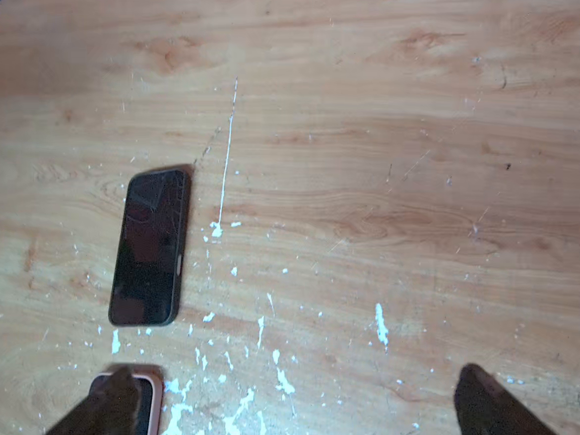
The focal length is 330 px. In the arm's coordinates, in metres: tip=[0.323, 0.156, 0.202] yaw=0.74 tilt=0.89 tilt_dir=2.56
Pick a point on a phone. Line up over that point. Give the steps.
Phone: pixel (145, 291)
Where the gripper would land: (369, 357)
Gap right in the picture ≈ -0.212 m
Gap up in the picture ≈ 0.051 m
Picture right, in the arm's axes = (cos(yaw), sin(yaw)) = (cos(0.74), sin(0.74)) = (0.738, 0.674)
Picture up, in the arm's axes = (-sin(yaw), cos(yaw)) = (-0.674, 0.738)
Move = gap right × picture right + gap up × picture up = -0.212 × (0.738, 0.674) + 0.051 × (-0.674, 0.738) = (-0.191, -0.105) m
Target = tip + move = (0.323, 0.156) + (-0.191, -0.105) = (0.132, 0.051) m
Distance to move = √((-0.191)² + (-0.105)²) = 0.218 m
Lined up already (within 0.02 m)? 0.218 ≥ 0.02, so no
